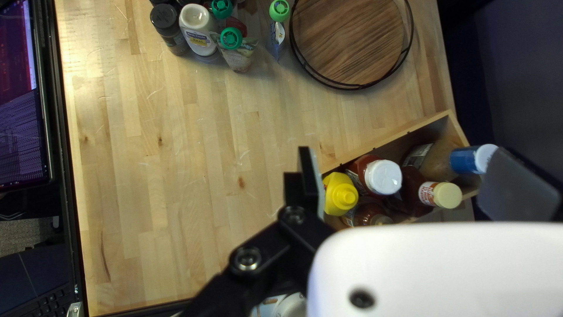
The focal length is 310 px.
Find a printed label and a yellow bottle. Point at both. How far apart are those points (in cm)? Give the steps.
Printed label: pixel (427, 187), depth ~ 44.5 cm
Yellow bottle: pixel (341, 195), depth ~ 44.6 cm
Difference across the image ~ 12.5 cm
Depth difference = 44.6 - 44.5 = 0.1 cm
Distance = sqrt(difference across the image**2 + depth difference**2) = sqrt(12.5**2 + 0.1**2) = 12.5 cm
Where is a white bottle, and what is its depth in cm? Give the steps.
Location: (198, 23)
Edges: (183, 35), (215, 23)
Apparent size = sqrt((215 - 183)**2 + (35 - 23)**2) = 34 px
True size ~ 5.7 cm
Depth = focal length * true size / apparent size = 310 * 5.7 / 34 = 52.0 cm
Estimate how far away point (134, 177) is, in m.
0.579
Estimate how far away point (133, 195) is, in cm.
57.6
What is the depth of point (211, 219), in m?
0.586
